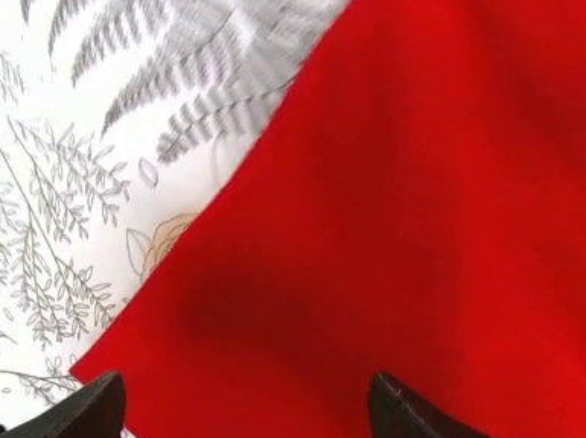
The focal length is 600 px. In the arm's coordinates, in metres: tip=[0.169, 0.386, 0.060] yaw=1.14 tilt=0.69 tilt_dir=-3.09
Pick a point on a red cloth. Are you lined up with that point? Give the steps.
Red cloth: pixel (481, 207)
Where the gripper would land, going straight down: (288, 342)
Offset right in the image: about 0.052 m
Offset up in the image: about 0.043 m
Image right, in the arm's axes = (cos(yaw), sin(yaw)) = (cos(1.14), sin(1.14)) = (0.418, 0.909)
Image up, in the arm's axes = (-sin(yaw), cos(yaw)) = (-0.909, 0.418)
Move = offset right * image right + offset up * image up = 0.052 * (0.418, 0.909) + 0.043 * (-0.909, 0.418) = (-0.017, 0.065) m
Target = tip + move = (0.169, 0.386) + (-0.017, 0.065) = (0.152, 0.451) m
Distance to move = sqrt((-0.017)^2 + 0.065^2) = 0.067 m
Lined up (within 0.02 m)? 0.067 >= 0.02, so no
